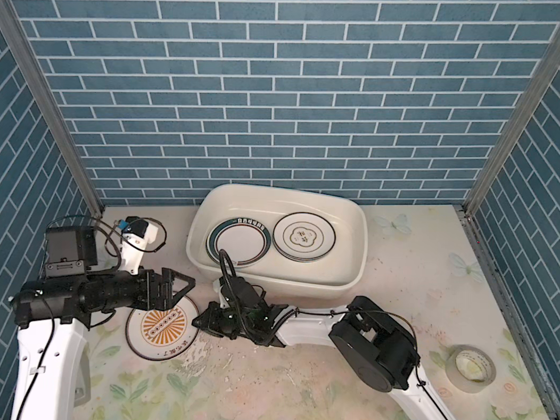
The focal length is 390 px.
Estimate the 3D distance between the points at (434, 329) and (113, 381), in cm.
77.3
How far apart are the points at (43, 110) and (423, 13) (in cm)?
92.0
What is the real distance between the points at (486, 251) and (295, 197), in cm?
60.8
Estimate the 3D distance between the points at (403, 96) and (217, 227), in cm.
60.6
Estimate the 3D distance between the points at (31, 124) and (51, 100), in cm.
7.9
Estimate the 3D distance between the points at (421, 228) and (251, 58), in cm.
70.8
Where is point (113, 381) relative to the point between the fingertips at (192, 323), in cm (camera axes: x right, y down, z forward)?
-16.4, 11.6, -7.3
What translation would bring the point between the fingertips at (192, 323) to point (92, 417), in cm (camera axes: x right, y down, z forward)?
-19.0, 17.4, -12.1
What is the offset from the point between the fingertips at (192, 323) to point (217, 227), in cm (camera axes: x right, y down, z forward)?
3.9, -24.3, 18.2
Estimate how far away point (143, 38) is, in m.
0.876
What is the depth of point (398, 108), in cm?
101.0
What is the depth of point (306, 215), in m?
1.178
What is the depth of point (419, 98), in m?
0.988
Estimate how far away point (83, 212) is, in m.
1.216
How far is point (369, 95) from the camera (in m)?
0.977
